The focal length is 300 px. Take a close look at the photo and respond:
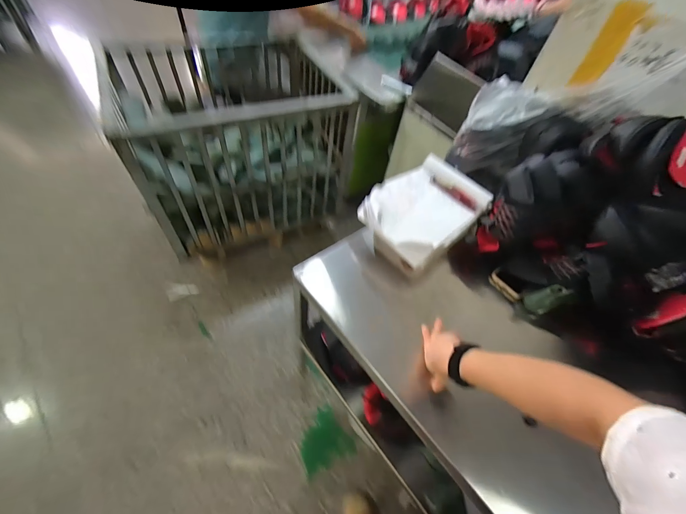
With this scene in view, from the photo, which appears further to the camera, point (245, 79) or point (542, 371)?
point (245, 79)

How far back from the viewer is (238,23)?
4.225 ft

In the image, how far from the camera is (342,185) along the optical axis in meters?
1.486

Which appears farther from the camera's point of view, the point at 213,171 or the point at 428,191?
the point at 213,171

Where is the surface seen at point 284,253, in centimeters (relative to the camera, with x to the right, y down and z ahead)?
(-33.0, -2.2, 166.9)

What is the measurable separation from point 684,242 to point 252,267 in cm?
146.6

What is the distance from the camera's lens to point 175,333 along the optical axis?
130.9cm

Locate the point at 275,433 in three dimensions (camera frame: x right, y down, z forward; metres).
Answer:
(-0.260, 0.680, 1.143)

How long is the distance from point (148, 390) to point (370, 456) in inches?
35.61

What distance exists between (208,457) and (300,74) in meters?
1.742

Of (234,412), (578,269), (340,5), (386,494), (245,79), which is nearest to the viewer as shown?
(578,269)

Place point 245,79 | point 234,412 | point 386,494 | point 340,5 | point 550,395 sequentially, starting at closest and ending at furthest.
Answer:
point 550,395
point 386,494
point 234,412
point 245,79
point 340,5

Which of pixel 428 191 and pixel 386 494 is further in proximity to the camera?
pixel 386 494

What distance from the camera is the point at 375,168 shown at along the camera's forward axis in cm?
164.9

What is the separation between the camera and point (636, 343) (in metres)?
0.636

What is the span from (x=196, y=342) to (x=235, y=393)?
0.289m

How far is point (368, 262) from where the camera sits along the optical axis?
744 mm

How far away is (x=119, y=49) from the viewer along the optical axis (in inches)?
45.62

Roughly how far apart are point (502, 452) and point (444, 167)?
0.624 m

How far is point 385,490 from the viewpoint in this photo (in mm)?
1047

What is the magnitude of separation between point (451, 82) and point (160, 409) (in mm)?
1642

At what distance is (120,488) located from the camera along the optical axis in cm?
99.4

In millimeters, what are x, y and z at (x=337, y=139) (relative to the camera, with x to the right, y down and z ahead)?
(-23, -534, 1341)
